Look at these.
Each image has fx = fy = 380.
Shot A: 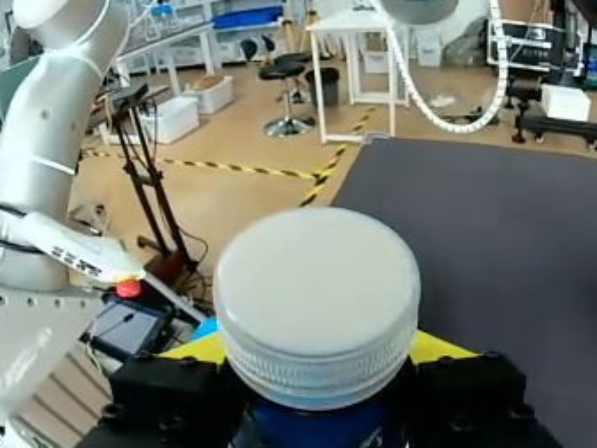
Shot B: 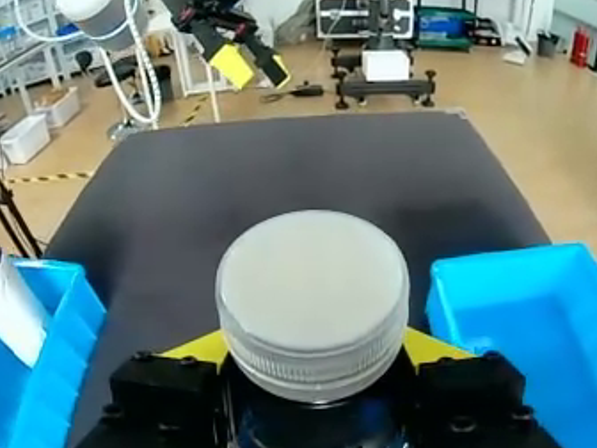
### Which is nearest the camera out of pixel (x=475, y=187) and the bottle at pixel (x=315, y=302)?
The bottle at pixel (x=315, y=302).

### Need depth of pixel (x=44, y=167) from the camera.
About 2161 mm.

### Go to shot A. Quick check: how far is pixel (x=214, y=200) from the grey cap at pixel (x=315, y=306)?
About 1906 mm.

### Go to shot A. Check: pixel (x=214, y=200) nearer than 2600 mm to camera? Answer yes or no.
Yes.

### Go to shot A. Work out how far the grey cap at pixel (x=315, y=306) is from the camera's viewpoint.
About 65 mm.

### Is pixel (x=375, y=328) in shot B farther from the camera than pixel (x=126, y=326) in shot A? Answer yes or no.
No.

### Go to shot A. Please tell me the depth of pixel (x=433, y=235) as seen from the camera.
About 376 mm.

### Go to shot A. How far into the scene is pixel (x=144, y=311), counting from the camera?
About 867 mm.

